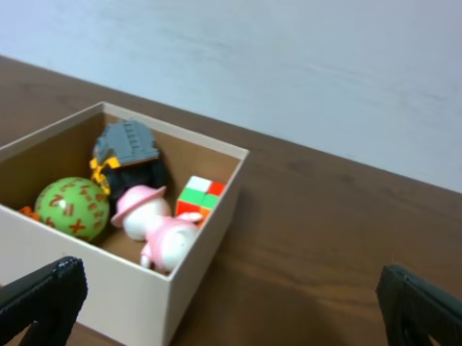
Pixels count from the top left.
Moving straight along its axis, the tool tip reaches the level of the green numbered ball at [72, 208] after 0.157 metres.
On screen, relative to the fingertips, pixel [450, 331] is lower.
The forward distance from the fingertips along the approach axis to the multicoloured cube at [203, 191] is 0.222 metres.
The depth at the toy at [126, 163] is 0.297 metres.
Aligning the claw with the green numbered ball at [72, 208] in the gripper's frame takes 0.135 metres to the left and 0.068 metres down.
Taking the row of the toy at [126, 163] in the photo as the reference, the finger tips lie below it.
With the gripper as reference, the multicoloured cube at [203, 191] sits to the left.
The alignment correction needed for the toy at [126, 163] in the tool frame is 0.099 metres to the left and 0.045 metres down.
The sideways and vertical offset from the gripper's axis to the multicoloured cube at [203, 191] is 0.029 metres to the left and 0.086 metres down.
